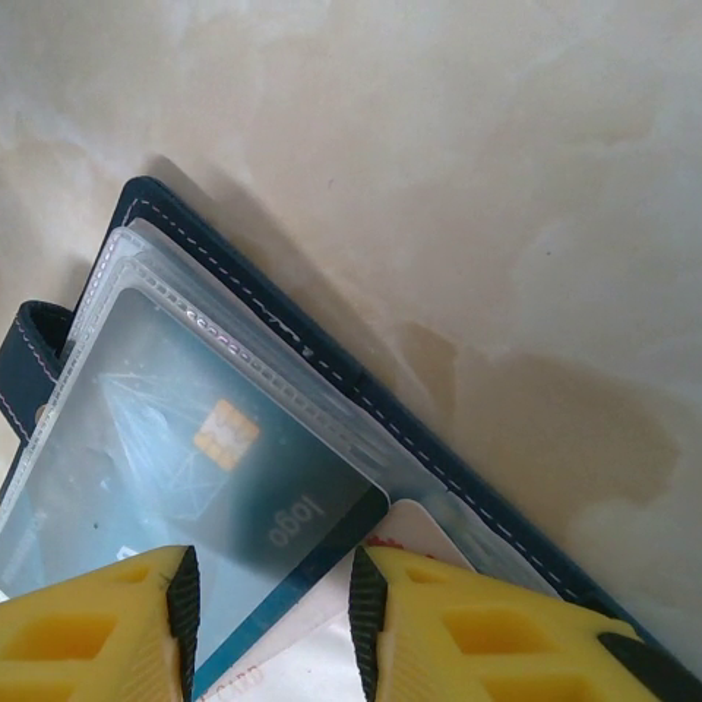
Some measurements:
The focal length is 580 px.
In the gripper's frame, the teal credit card at [176, 452] sits relative to its pointing line, up or down, at 1.5 cm up.
In the gripper's frame, the white card at [426, 536] sits relative to its pointing line, up or down, at 1.1 cm up.
With respect to the gripper tips, the lateral displacement of the teal credit card at [176, 452] is 1.8 cm left.
Lining my fingers up with the white card at [426, 536] takes a sideways move of 2.2 cm right.
